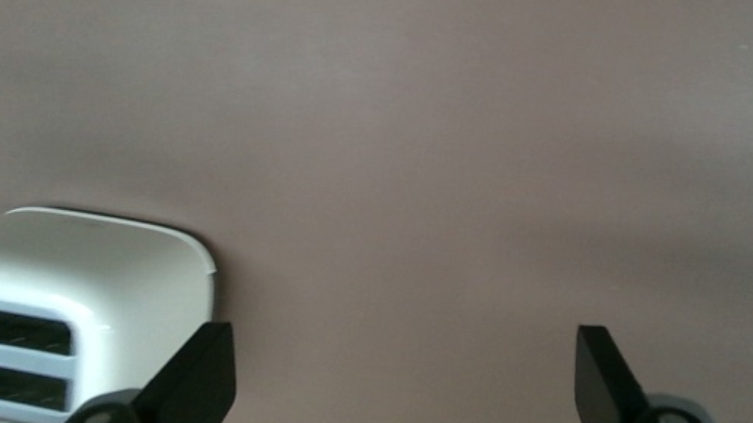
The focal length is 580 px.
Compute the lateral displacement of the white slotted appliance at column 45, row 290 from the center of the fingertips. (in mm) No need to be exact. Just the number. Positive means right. -269
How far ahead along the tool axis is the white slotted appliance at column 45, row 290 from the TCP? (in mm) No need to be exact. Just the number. 236
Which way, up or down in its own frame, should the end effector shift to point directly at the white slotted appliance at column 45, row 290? down
